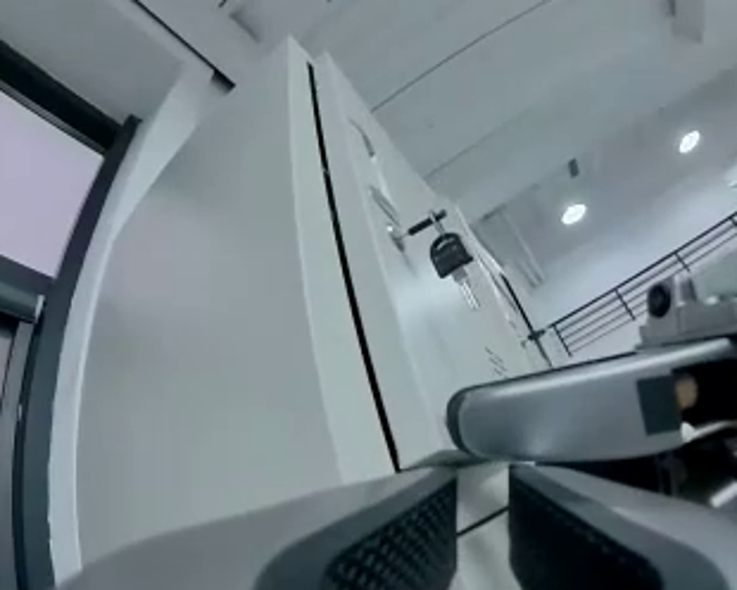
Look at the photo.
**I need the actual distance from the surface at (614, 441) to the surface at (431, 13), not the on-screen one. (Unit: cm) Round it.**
They're about 158 cm apart.

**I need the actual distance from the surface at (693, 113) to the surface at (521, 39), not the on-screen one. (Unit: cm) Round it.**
They're about 522 cm apart.

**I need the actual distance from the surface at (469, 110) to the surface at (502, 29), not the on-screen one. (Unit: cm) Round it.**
They're about 40 cm apart.

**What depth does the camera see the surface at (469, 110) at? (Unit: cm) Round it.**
156 cm, roughly.

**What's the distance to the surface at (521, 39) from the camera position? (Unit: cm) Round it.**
It's roughly 127 cm from the lens.

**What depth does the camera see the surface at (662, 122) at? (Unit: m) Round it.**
That's 3.92 m.

